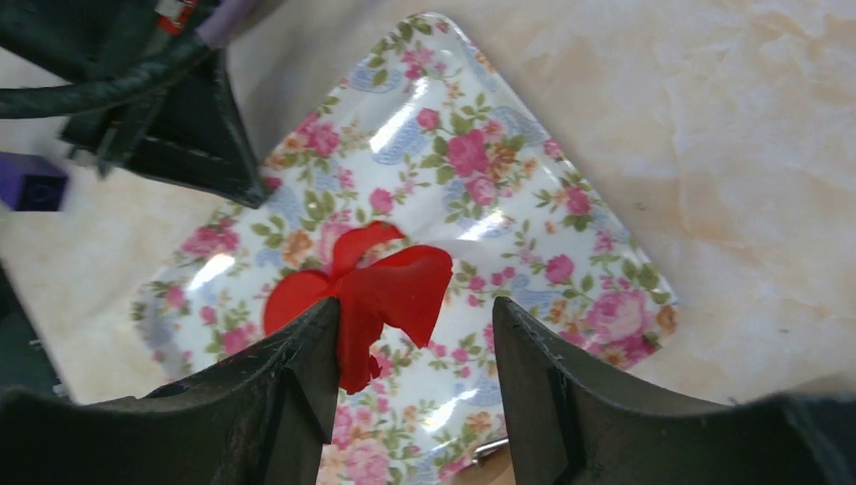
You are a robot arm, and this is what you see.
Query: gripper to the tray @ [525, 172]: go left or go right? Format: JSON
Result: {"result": "right"}
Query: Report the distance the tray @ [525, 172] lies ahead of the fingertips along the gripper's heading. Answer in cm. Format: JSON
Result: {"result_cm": 9.8}
